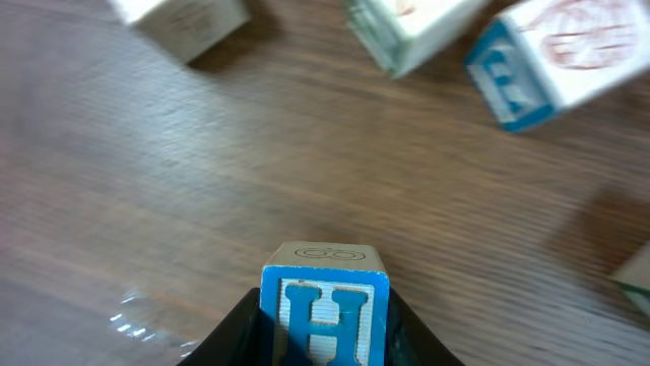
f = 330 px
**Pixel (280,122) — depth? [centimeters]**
Maybe 11.7 cm.

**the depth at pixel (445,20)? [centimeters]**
Around 8.7 cm.

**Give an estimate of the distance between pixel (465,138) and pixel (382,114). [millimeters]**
29 mm

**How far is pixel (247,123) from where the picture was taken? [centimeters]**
I'd say 11.8 cm.

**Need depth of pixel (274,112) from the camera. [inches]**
Depth: 4.6 in.

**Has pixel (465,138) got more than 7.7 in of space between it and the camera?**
nope

